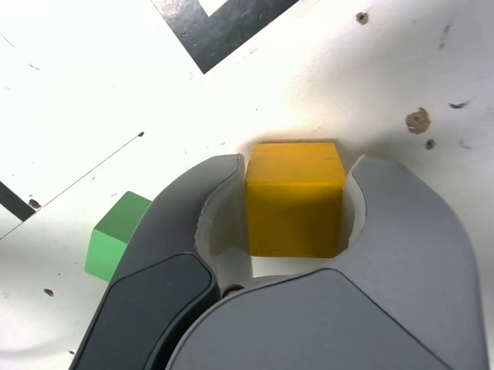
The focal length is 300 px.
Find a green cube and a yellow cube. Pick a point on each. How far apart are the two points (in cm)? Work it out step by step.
Green cube: pixel (114, 237), depth ≈ 16.4 cm
Yellow cube: pixel (293, 199), depth ≈ 11.5 cm
Offset across the image ≈ 9.3 cm
Depth offset = 16.4 - 11.5 = 4.9 cm
Straight-line distance = sqrt(offset across the image^2 + depth offset^2) = sqrt(9.3^2 + 4.9^2) = 10.5 cm
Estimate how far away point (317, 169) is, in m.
0.123
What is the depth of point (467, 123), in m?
0.142
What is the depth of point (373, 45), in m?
0.132
